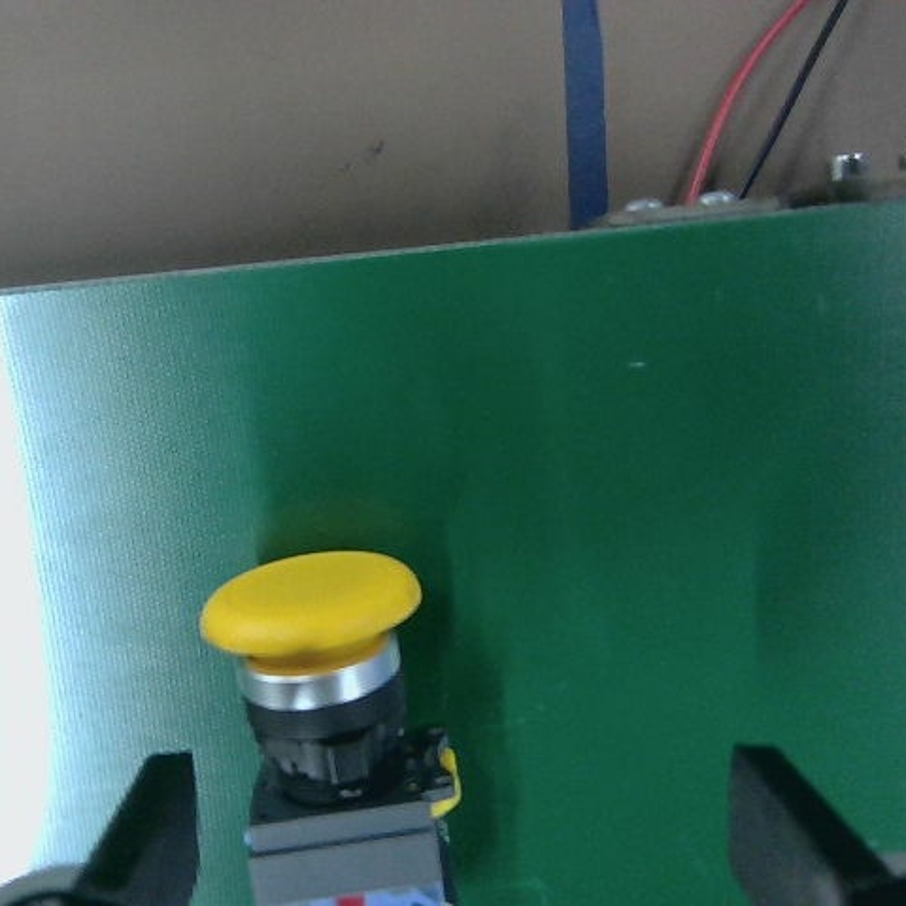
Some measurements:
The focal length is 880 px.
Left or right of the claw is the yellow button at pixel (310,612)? Should be left.
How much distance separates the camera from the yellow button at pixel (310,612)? 5.9 inches, roughly.
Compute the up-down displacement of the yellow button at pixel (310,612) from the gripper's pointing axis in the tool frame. Go 1.2 inches up.
